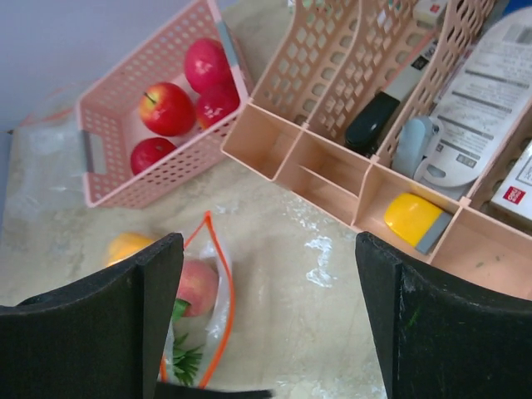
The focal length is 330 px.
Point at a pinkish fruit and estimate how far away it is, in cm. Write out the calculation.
Position in the image: (198, 283)
Endpoints: (192, 316), (203, 262)
Span in the image = √((203 - 192)² + (316 - 262)²) = 55 px
Physical span ≈ 6.7 cm
Distance from the camera = focal length × physical span / span in the image = 330 × 6.7 / 55 = 40.2 cm
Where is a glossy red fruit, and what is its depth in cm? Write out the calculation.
Position in the image: (150, 150)
Endpoints: (131, 164), (166, 139)
Span in the image = √((166 - 131)² + (164 - 139)²) = 43 px
Physical span ≈ 6.1 cm
Distance from the camera = focal length × physical span / span in the image = 330 × 6.1 / 43 = 46.8 cm
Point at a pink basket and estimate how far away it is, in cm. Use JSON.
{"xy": [110, 122], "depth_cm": 57.9}
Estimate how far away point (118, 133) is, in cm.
58.3
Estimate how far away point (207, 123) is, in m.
0.424
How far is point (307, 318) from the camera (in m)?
0.382
